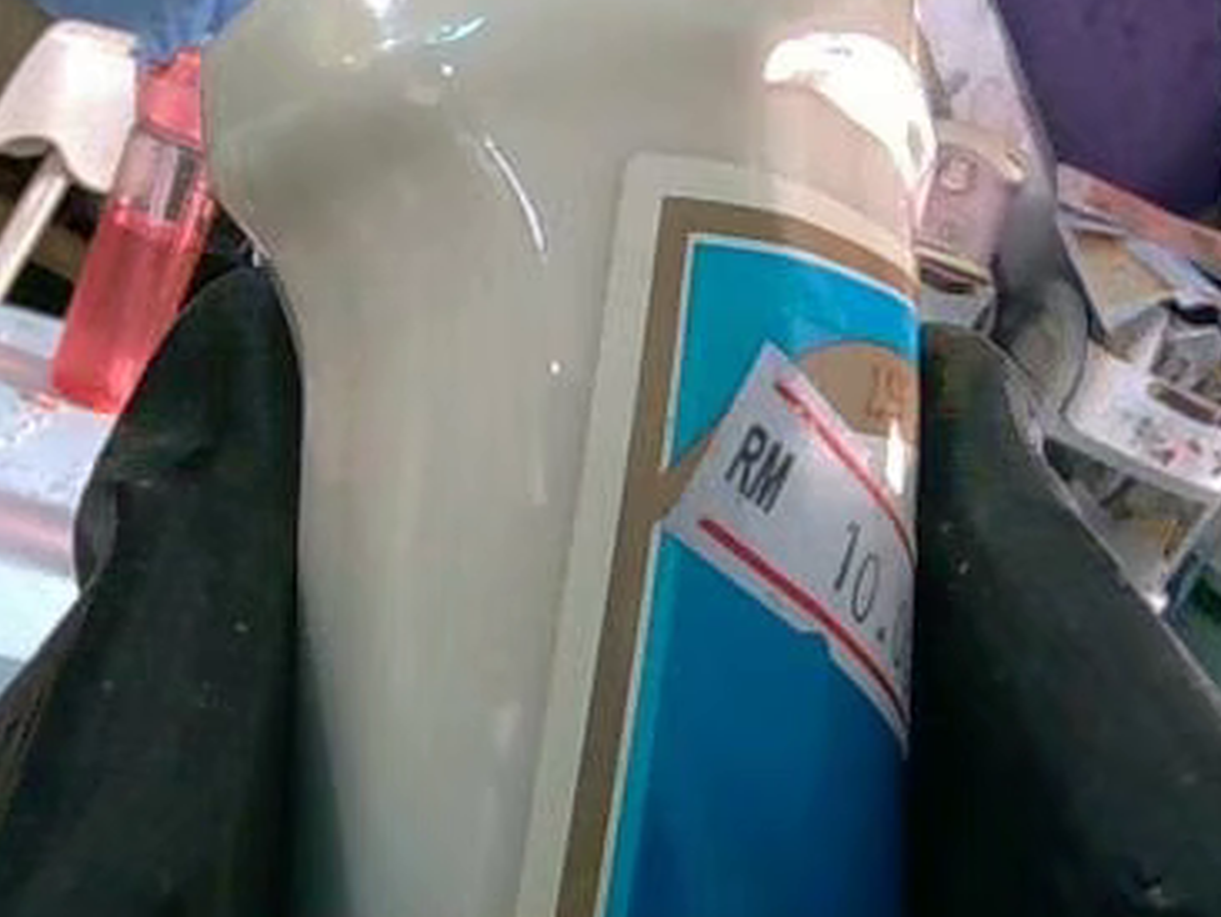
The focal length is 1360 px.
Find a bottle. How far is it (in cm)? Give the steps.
Location: (575, 138)
Edge pixels: (305, 417), (915, 409)
Size in the image = sqrt((915 - 305)^2 + (417 - 409)^2) = 610 px
Real size ≈ 3.2 cm
Depth = focal length * real size / size in the image = 1360 * 3.2 / 610 = 7.1 cm
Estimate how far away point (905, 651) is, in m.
0.069
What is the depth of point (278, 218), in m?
0.077
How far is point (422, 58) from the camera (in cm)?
6.9
